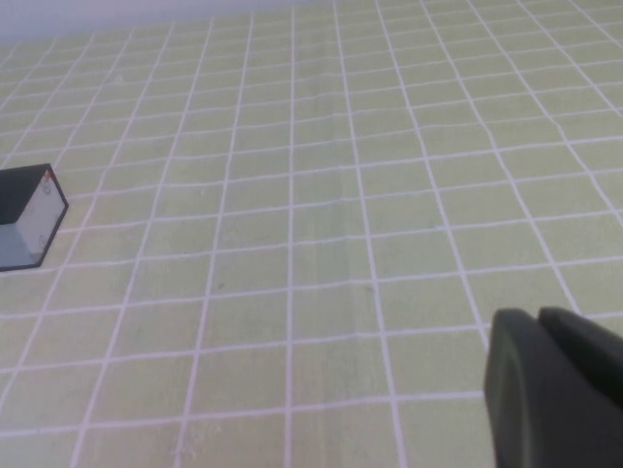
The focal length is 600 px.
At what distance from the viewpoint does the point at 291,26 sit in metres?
0.677

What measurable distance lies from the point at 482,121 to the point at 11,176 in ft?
1.131

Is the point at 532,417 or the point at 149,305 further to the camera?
the point at 149,305

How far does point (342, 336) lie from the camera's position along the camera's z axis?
314 millimetres

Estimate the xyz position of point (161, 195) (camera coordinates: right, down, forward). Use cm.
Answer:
(-10.8, -2.8, 43.3)

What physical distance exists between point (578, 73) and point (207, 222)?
34.7cm

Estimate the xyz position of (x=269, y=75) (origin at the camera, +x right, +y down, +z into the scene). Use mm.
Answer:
(-41, -152, 578)

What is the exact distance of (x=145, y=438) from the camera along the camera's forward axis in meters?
0.277

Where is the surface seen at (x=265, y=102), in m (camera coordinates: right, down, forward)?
(-0.041, -0.116, 0.532)

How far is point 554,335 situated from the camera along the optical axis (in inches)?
4.01

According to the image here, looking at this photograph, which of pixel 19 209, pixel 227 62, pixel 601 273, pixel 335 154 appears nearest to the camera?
pixel 601 273

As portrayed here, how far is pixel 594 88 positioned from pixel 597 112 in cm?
4.2

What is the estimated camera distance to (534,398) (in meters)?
0.083

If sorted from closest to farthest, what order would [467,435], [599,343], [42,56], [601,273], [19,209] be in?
[599,343] → [467,435] → [601,273] → [19,209] → [42,56]

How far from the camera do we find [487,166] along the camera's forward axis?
42.5 cm

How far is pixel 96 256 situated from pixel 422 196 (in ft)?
0.712

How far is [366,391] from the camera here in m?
0.286

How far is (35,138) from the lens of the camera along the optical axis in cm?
52.5

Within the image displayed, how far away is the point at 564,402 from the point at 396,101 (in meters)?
0.450

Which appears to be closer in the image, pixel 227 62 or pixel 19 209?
pixel 19 209

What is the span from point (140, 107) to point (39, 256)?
0.679 ft

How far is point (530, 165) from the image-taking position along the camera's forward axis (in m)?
0.421

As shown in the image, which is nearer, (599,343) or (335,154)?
(599,343)
